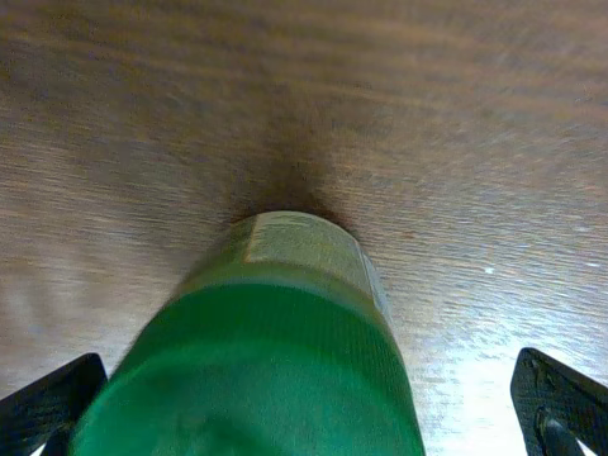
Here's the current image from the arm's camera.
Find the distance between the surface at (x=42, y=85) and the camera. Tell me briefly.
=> Approximately 14.6 cm.
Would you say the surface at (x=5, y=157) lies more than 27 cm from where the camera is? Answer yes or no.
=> no
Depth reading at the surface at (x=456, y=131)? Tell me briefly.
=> Roughly 14.0 cm from the viewpoint.
